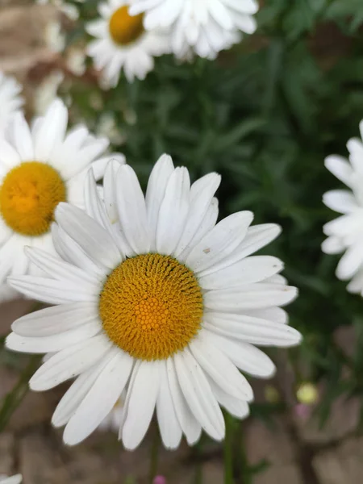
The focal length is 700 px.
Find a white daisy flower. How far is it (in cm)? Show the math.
Location: (154, 307)
Endpoints: (77, 443), (210, 174)
Span in the image = sqrt((210 - 77)^2 + (443 - 174)^2) = 300 px
True span ≈ 7.1 cm
Depth = focal length * true span / span in the image = 700 * 7.1 / 300 = 16.6 cm
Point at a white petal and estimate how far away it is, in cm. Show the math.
Location: (157, 192)
Endpoints: (151, 249), (164, 155)
Span in the image = sqrt((164 - 151)^2 + (249 - 155)^2) = 95 px
True span ≈ 2.2 cm
Depth = focal length * true span / span in the image = 700 * 2.2 / 95 = 16.2 cm
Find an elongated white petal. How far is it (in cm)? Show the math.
Location: (99, 398)
Endpoints: (69, 444), (127, 354)
Span in the image = sqrt((127 - 69)^2 + (444 - 354)^2) = 107 px
True span ≈ 2.5 cm
Depth = focal length * true span / span in the image = 700 * 2.5 / 107 = 16.4 cm
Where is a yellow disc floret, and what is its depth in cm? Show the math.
Location: (151, 306)
Endpoints: (151, 360), (152, 254)
Span in the image = sqrt((152 - 151)^2 + (360 - 254)^2) = 106 px
True span ≈ 2.5 cm
Depth = focal length * true span / span in the image = 700 * 2.5 / 106 = 16.5 cm
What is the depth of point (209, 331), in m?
0.170
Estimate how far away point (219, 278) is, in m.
0.166
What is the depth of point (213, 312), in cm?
16.9
